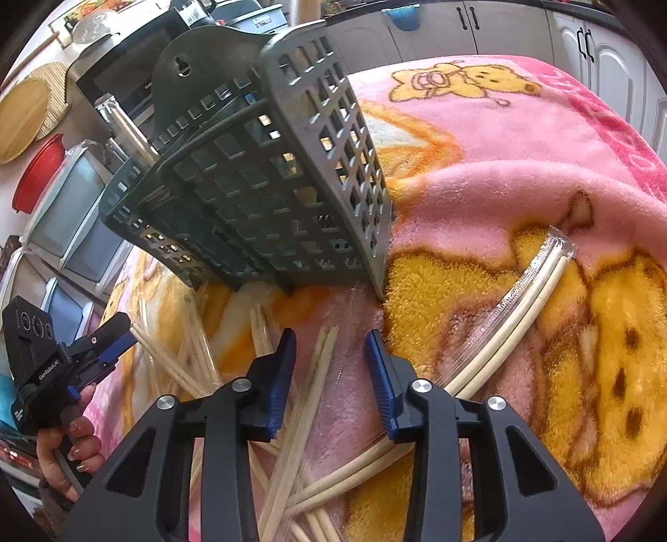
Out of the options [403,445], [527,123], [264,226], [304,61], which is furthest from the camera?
[527,123]

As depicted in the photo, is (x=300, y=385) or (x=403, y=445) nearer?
(x=403, y=445)

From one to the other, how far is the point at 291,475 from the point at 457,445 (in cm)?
8.6

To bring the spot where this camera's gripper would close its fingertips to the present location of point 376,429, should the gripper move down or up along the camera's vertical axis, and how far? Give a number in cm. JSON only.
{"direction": "down", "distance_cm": 3.2}

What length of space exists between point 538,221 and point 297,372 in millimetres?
159

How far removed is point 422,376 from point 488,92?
0.992 feet

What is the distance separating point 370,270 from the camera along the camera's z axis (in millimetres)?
114

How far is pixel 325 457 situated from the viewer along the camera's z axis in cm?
9.6

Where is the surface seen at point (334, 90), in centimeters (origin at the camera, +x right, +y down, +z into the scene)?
(0.1, -7.2, 8.2)

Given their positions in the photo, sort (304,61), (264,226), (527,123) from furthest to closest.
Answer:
1. (527,123)
2. (264,226)
3. (304,61)

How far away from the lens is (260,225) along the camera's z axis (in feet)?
0.349

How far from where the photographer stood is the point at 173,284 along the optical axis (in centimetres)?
23.1

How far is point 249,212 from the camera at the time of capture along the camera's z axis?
100mm

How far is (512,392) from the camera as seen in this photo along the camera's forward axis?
0.258 ft

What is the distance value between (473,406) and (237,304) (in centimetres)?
15.5

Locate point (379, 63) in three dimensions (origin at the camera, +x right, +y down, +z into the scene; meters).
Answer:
(0.259, -1.124, 1.001)

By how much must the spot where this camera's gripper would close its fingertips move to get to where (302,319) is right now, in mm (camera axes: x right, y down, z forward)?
(-17, -11, 13)

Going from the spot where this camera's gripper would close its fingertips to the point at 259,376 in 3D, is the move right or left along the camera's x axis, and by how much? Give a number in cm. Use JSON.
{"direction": "left", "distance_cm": 2.7}

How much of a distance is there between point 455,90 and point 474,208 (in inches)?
8.22

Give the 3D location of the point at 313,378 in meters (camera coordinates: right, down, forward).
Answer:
(-0.009, 0.053, 0.121)

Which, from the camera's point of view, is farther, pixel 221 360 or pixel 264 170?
pixel 221 360

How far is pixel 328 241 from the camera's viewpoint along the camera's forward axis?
106 millimetres

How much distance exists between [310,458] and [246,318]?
97mm

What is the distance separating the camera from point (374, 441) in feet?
0.306

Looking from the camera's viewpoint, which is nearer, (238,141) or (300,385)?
(238,141)

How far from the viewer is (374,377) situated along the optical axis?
9.5cm

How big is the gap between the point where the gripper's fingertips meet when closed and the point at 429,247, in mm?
74
